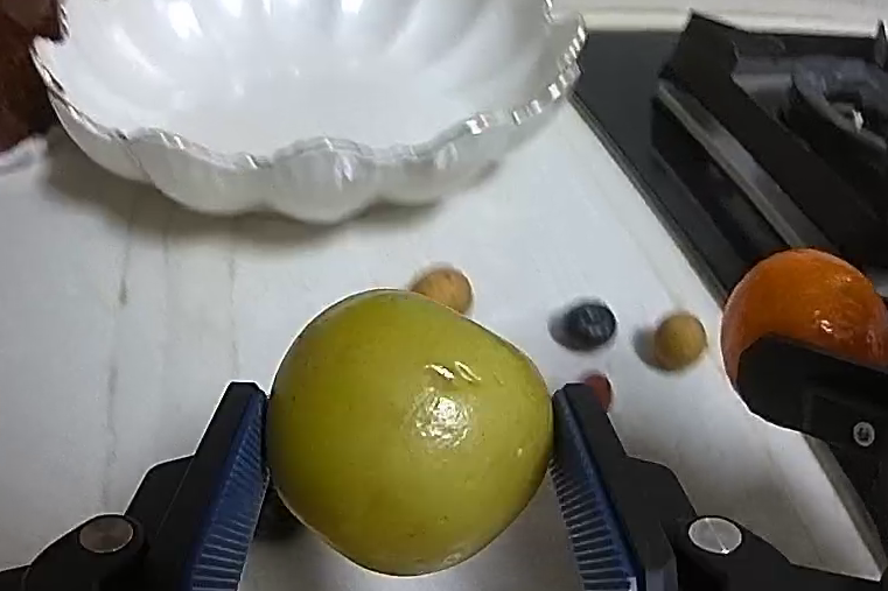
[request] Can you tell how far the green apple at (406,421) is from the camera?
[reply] I'd estimate 9.8 centimetres.
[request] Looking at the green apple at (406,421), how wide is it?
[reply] About 4.4 centimetres.
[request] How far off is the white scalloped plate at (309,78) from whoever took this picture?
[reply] The white scalloped plate at (309,78) sits about 42.9 centimetres away.
